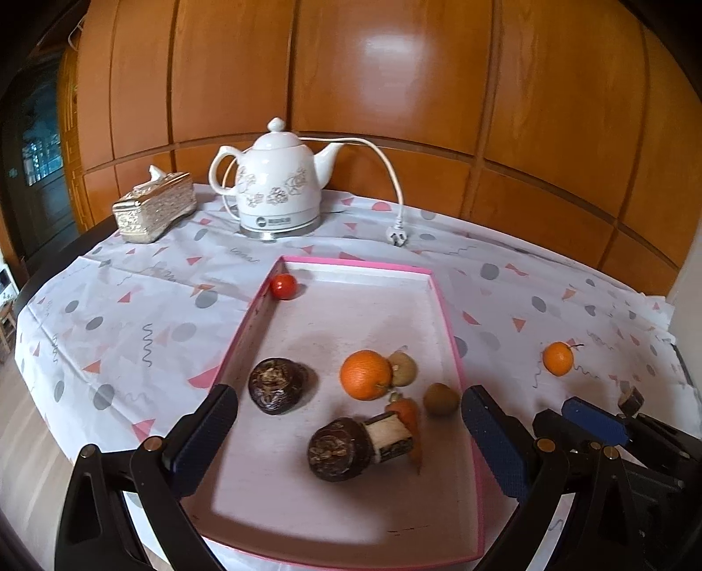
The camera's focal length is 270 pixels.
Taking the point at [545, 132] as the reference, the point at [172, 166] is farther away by 9.6 inches.
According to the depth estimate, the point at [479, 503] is 4.9 inches from the camera.
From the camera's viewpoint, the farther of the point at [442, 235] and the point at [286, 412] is the point at [442, 235].
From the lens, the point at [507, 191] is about 17.1 inches away.
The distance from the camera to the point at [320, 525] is 5.2 inches.
